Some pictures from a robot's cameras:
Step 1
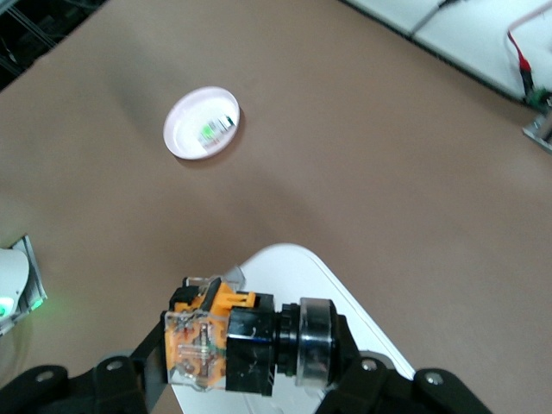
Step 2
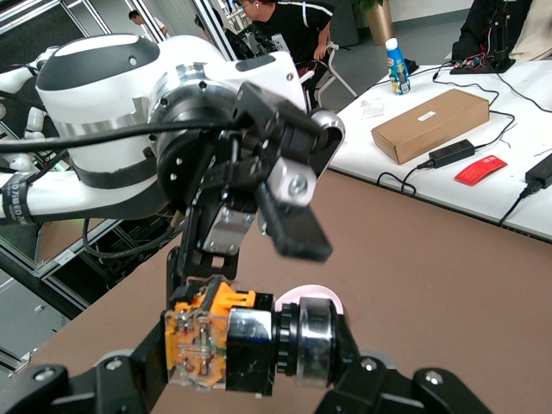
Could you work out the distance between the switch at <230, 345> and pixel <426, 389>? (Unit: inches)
2.6 inches

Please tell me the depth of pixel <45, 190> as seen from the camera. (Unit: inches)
12.2 inches

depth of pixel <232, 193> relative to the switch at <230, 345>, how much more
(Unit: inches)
3.9 inches

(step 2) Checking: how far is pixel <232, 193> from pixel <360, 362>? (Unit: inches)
5.4 inches

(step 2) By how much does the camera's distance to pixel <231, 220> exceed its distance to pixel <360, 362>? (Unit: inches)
4.8 inches

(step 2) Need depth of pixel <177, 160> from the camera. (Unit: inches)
9.6 inches

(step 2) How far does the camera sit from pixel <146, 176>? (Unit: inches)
11.9 inches

